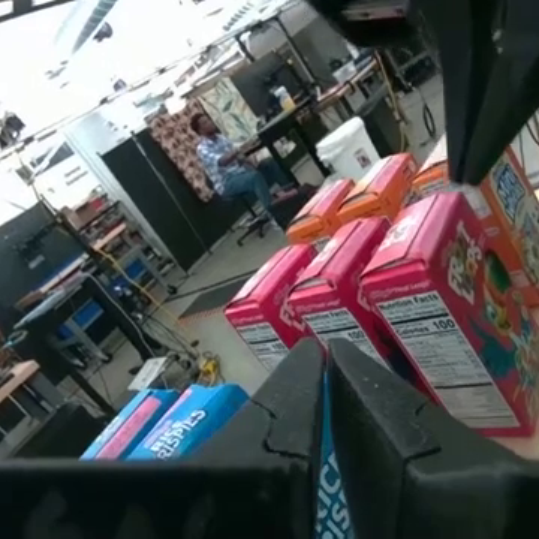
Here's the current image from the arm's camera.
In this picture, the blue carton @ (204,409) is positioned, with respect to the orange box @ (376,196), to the left.
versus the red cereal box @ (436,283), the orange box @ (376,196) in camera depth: farther
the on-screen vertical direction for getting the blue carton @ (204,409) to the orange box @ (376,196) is up
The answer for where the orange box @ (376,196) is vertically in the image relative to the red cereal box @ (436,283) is up.
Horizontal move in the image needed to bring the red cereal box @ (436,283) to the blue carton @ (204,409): left.
